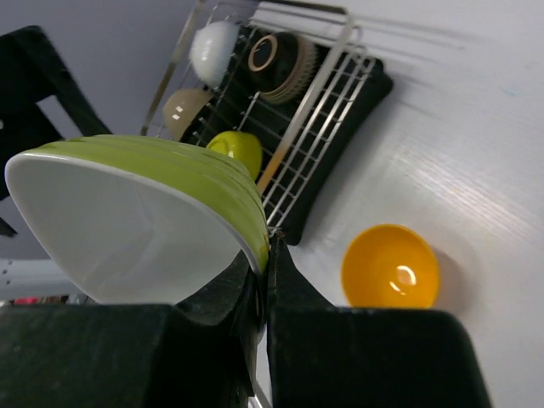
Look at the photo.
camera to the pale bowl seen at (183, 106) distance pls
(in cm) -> 57.7
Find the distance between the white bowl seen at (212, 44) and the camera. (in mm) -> 564
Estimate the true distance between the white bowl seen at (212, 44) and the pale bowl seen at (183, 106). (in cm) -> 11.6
